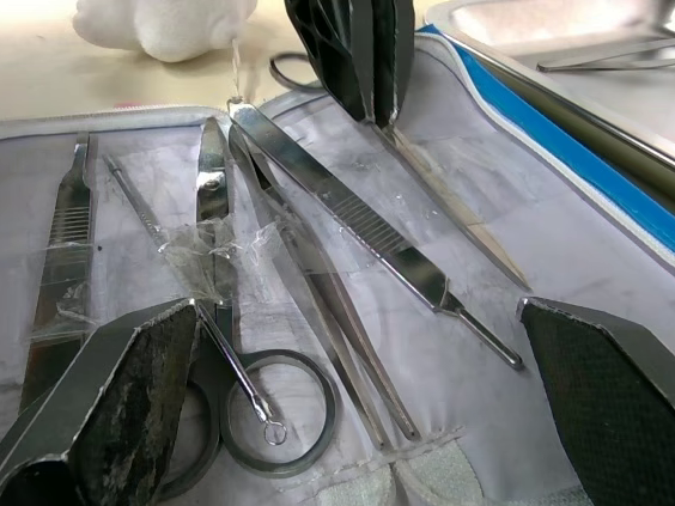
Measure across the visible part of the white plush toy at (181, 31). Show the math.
Physical size ~ 7.4 cm
Edges: (77, 31), (239, 31)
Size in pixels = 239 - 77 = 162 px
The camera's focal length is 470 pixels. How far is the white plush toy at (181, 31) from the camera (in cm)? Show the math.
Depth = focal length * physical size / size in pixels = 470 * 7.4 / 162 = 21.5 cm
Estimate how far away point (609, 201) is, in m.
0.120
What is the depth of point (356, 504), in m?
0.084
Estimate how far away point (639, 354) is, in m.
0.067
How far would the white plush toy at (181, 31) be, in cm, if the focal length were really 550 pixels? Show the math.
Depth = focal length * physical size / size in pixels = 550 * 7.4 / 162 = 25.1 cm
